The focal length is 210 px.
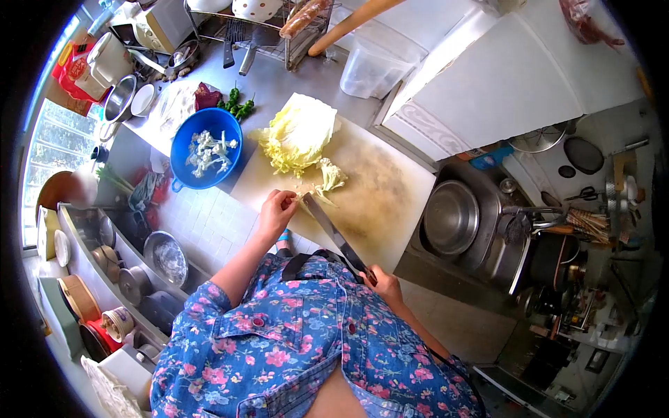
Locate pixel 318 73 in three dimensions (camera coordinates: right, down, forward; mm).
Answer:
(-84, -440, 633)

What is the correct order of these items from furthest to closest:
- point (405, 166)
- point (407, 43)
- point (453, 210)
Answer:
point (453, 210)
point (405, 166)
point (407, 43)

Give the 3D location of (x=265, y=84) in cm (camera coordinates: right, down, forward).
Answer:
(-24.6, -37.7, 57.5)

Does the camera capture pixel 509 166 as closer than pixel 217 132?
No

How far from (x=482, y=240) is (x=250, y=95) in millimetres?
1043

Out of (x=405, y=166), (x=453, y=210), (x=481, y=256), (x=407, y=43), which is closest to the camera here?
(x=407, y=43)

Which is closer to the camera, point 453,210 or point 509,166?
point 509,166

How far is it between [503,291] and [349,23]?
121.3 cm

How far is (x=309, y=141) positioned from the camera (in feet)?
1.722

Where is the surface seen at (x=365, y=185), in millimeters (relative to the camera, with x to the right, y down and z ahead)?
(60, -48, 583)

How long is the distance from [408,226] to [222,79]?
739mm

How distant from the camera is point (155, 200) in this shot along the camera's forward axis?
42.03 inches

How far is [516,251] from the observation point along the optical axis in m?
0.893

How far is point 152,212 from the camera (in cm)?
107.8

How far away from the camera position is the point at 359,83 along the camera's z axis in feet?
1.814

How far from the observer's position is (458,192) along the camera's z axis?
0.939 m

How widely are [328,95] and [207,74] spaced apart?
42.7 centimetres

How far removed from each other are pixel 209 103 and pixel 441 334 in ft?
6.908

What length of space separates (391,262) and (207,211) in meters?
1.208

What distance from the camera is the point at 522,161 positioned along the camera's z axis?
0.583 meters

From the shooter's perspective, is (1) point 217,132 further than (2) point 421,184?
No

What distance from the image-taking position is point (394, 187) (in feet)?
1.964

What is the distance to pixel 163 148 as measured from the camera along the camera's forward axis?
1.550 feet
